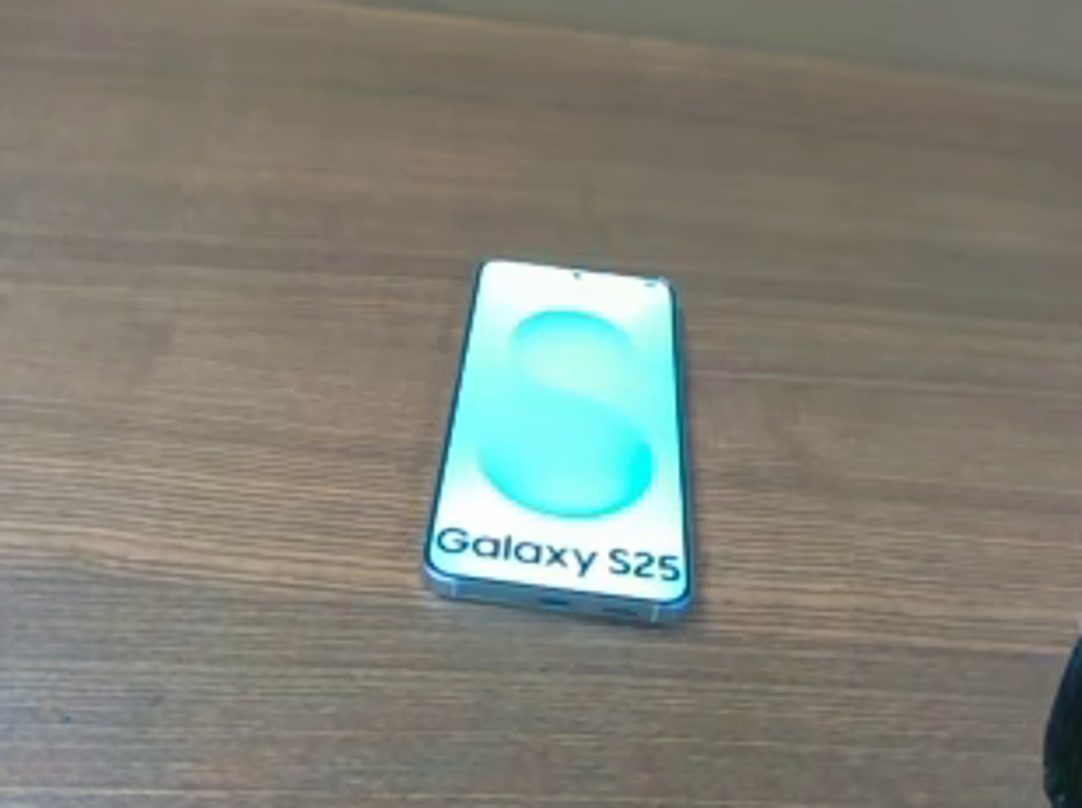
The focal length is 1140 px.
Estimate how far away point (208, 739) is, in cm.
24.7
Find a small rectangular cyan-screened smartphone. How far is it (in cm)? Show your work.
Position in the image: (562, 498)
Edge pixels: (449, 426), (685, 455)
Apparent size = sqrt((685 - 449)^2 + (455 - 426)^2) = 238 px
Actual size ≈ 6.9 cm
Distance = focal length * actual size / apparent size = 1140 * 6.9 / 238 = 33.1 cm
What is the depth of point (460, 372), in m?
0.351
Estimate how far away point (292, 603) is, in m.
0.279
